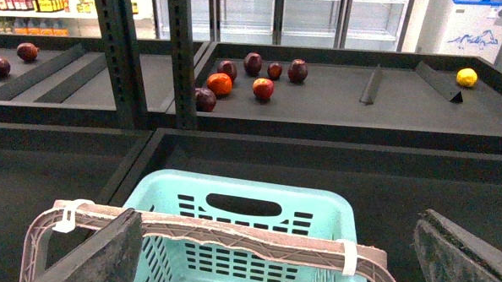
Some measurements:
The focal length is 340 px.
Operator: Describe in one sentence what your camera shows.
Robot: A pale green basket with a pinkish-brown handle sits between your gripper's fingers, with dark surfaces behind it holding several red, round, fruit-like objects and a yellow one.
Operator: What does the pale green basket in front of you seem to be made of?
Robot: Probably plastic
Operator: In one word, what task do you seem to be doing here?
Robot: Grasping
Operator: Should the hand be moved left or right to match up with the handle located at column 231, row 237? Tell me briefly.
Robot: left
